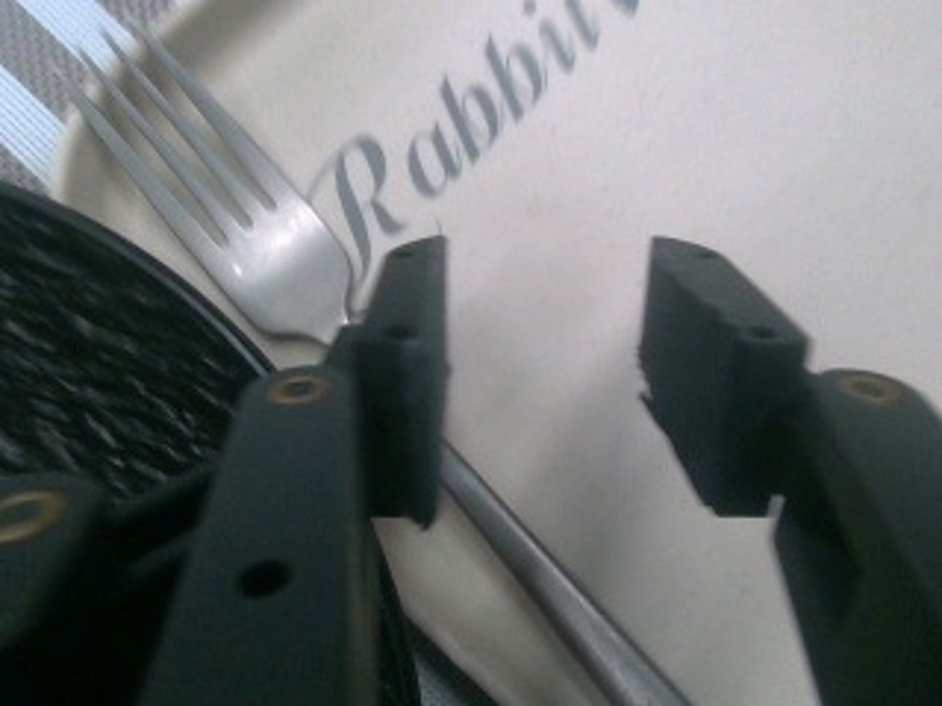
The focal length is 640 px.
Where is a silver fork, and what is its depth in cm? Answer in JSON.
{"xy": [269, 254], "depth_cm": 12.6}
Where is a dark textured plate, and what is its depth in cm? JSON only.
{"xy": [72, 366], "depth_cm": 10.6}
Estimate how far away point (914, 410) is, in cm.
7.3
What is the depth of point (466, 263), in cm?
13.1
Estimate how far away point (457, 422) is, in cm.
12.7
